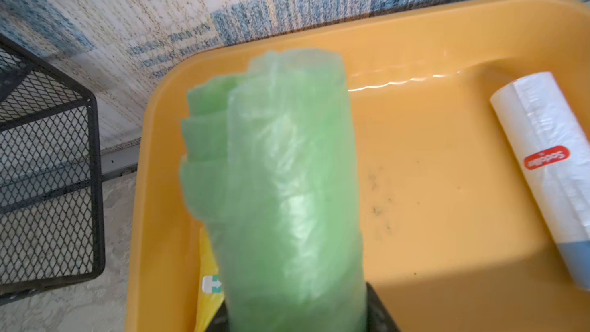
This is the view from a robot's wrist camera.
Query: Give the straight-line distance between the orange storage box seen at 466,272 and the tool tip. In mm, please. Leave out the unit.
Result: 172
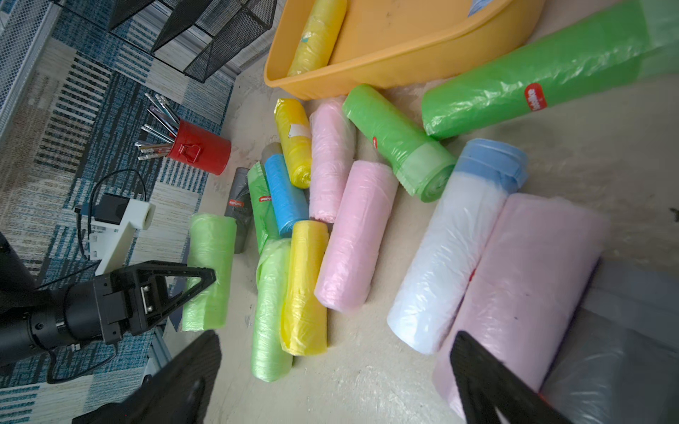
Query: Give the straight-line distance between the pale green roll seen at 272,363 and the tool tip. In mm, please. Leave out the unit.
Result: 217
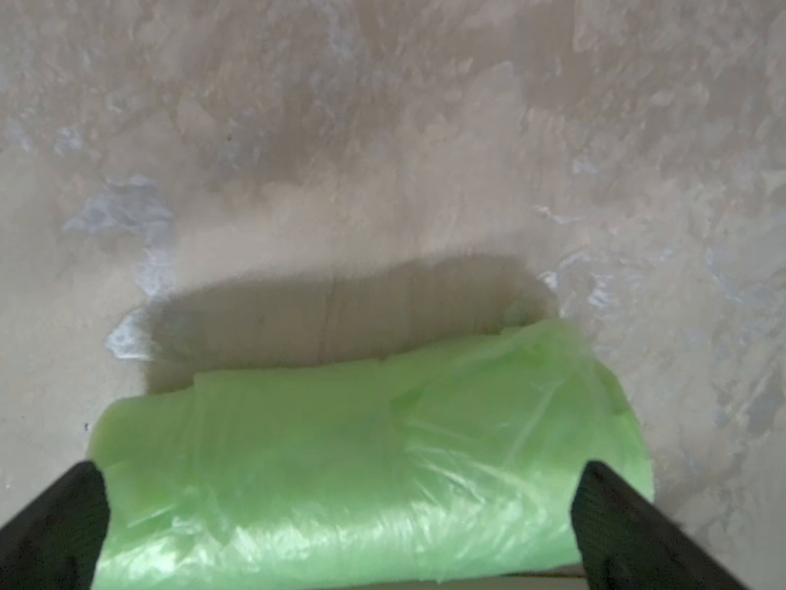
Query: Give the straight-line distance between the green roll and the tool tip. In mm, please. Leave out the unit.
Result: 33
